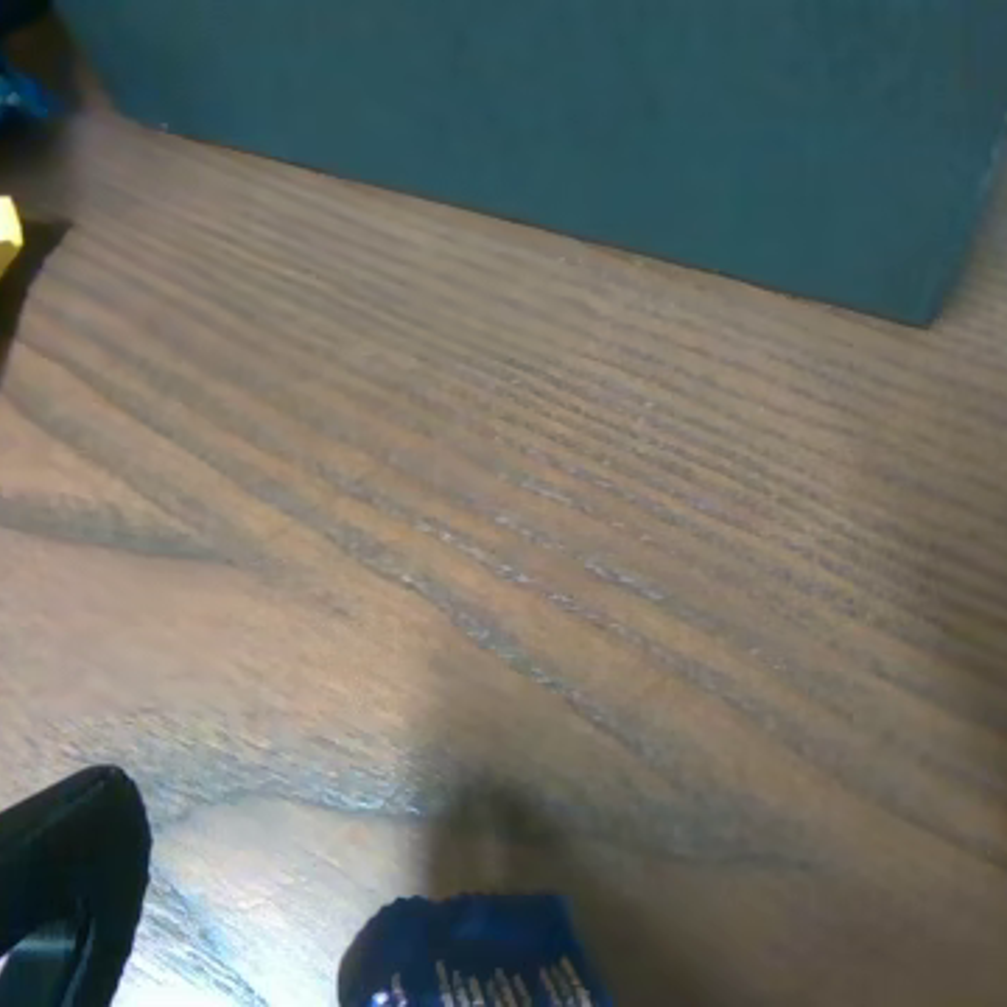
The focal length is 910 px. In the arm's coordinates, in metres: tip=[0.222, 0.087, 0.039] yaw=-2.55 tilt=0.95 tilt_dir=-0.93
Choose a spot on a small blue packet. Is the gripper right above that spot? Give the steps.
Small blue packet: pixel (488, 960)
Where the gripper would land: (598, 890)
Offset right in the picture ≈ -0.014 m
Offset up in the picture ≈ -0.011 m
Picture right, in the arm's axes = (cos(yaw), sin(yaw)) = (cos(-2.55), sin(-2.55)) = (-0.830, -0.558)
Picture up, in the arm's axes = (-sin(yaw), cos(yaw)) = (0.558, -0.830)
Move = offset right × picture right + offset up × picture up = -0.014 × (-0.830, -0.558) + (-0.011) × (0.558, -0.830) = (0.005, 0.017) m
Goal = tip + move = (0.222, 0.087) + (0.005, 0.017) = (0.227, 0.104) m
Distance to move = √(0.005² + 0.017²) = 0.018 m
Lined up (within 0.02 m)? 0.018 < 0.02, so yes
